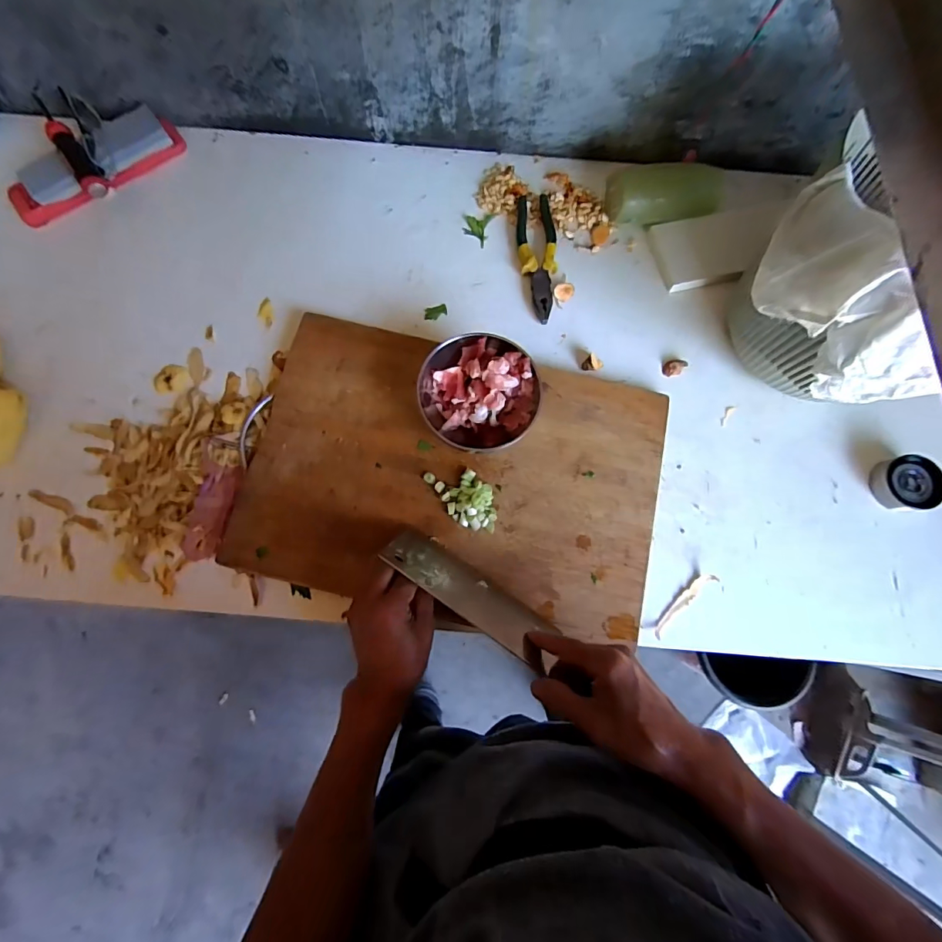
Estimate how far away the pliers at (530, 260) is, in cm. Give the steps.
Edge pixels: (524, 195), (542, 324)
Physical span across the line of sight ~ 18.3 cm
Apparent span = sqrt((542 - 524)**2 + (324 - 195)**2) = 130 px
Focal length ~ 450 px
Distance = focal length * physical span / apparent span = 450 * 18.3 / 130 = 63.3 cm
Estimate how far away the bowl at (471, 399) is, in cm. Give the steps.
Edge pixels: (417, 391), (540, 391)
Physical span across the line of sight ~ 14.4 cm
Apparent span = 540 - 417 = 123 px
Distance = focal length * physical span / apparent span = 450 * 14.4 / 123 = 52.7 cm
